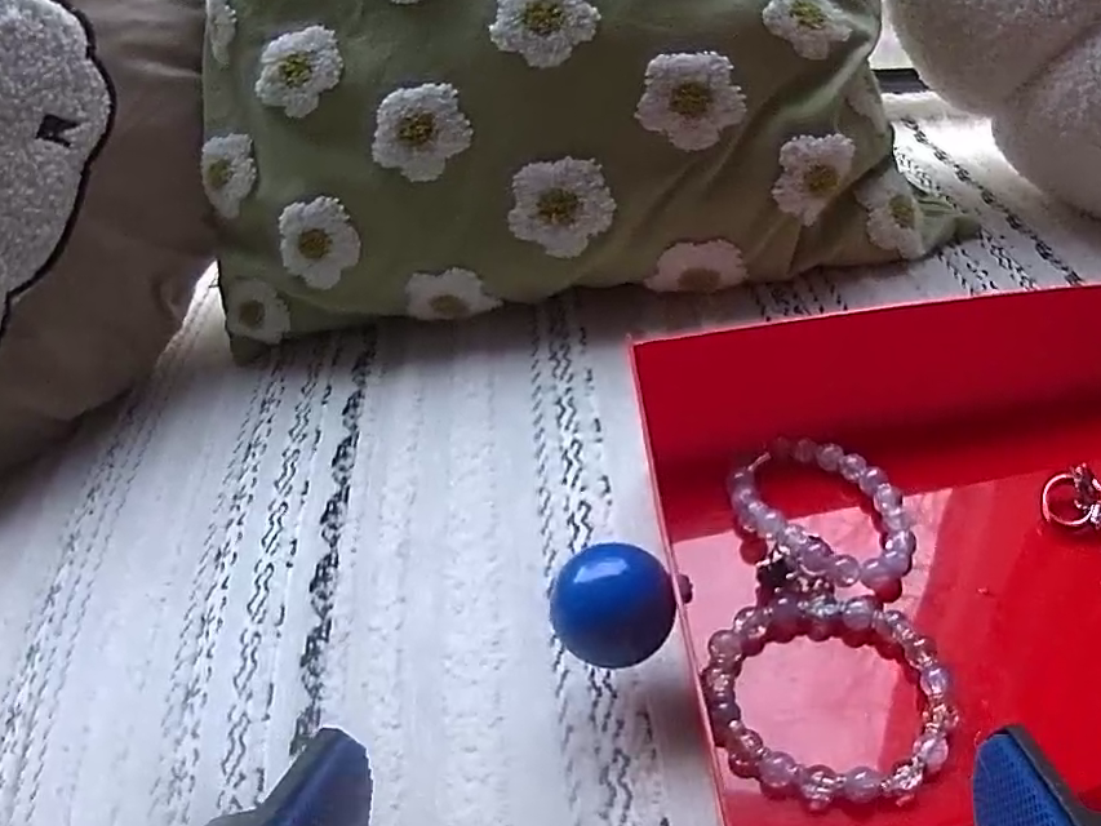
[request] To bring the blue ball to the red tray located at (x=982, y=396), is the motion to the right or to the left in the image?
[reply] right
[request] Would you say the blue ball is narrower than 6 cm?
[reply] Yep
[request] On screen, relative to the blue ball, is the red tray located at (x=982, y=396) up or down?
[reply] up
